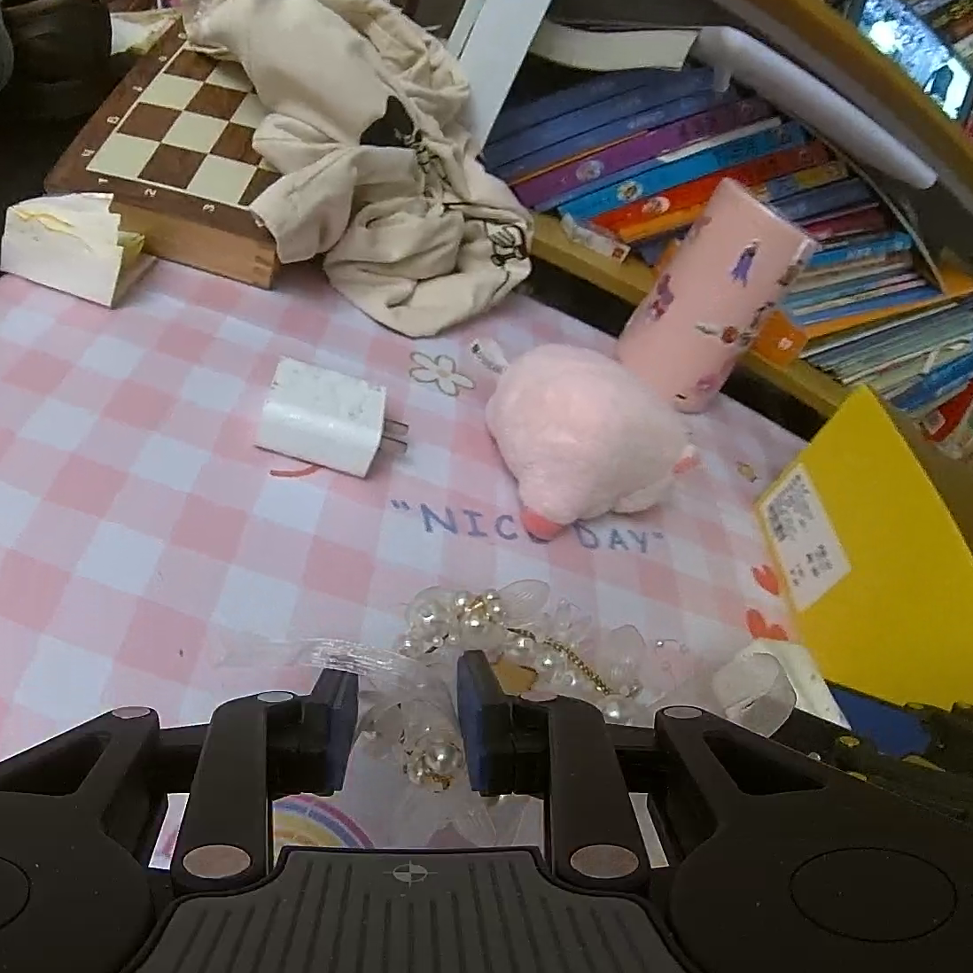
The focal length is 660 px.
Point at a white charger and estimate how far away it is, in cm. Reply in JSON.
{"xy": [323, 420], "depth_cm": 27.2}
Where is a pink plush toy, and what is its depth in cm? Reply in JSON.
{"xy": [580, 433], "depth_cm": 27.7}
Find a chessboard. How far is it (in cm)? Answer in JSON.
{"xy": [164, 145], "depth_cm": 32.3}
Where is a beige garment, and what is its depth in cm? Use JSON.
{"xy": [377, 181], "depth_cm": 34.2}
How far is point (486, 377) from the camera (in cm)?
39.0
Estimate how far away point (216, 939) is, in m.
0.048
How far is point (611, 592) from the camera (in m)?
0.305
